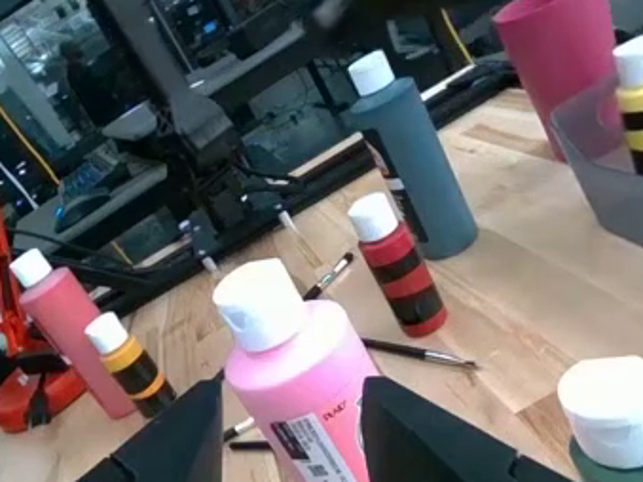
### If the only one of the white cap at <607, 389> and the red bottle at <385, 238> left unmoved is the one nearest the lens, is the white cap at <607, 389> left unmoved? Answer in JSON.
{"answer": "yes"}

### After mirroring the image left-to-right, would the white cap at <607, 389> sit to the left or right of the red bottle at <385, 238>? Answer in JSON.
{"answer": "left"}

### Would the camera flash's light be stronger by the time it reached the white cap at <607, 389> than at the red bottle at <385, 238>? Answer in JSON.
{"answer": "yes"}

